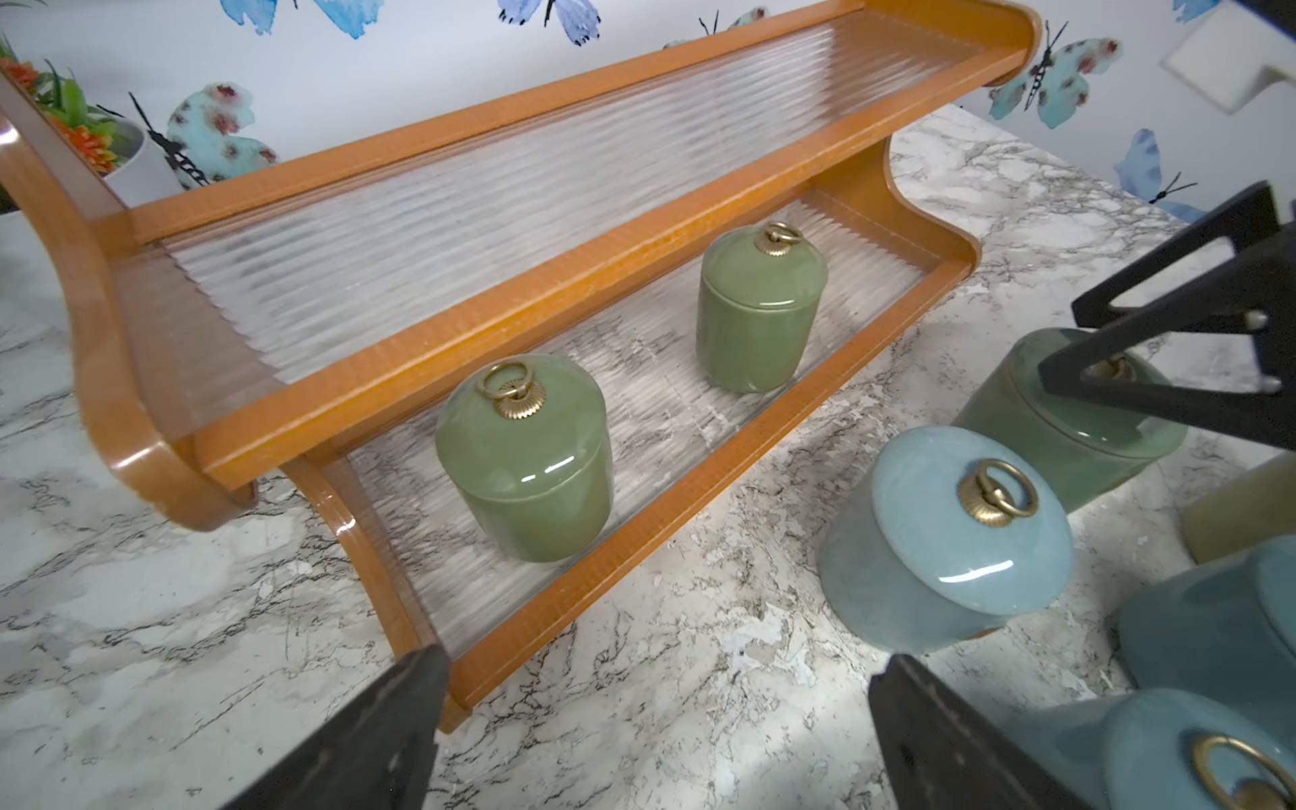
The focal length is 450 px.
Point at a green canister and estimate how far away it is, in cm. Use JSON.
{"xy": [524, 443], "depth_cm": 18.5}
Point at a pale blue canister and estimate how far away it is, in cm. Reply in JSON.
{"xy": [1154, 749], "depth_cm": 14.4}
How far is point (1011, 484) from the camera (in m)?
0.185
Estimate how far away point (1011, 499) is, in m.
0.179
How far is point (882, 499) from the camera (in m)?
0.190
